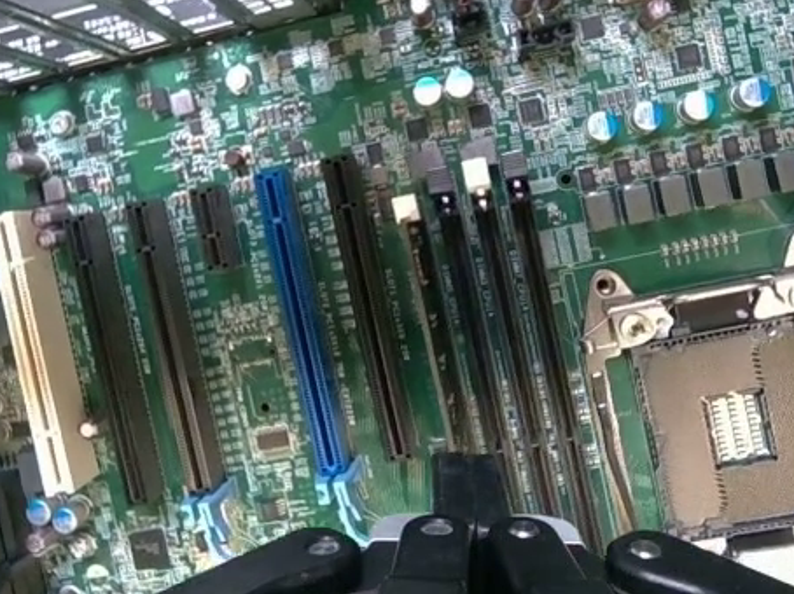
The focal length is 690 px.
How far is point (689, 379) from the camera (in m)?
0.20
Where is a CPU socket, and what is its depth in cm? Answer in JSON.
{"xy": [728, 400], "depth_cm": 19.6}
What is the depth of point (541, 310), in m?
0.20
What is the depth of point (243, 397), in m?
0.21
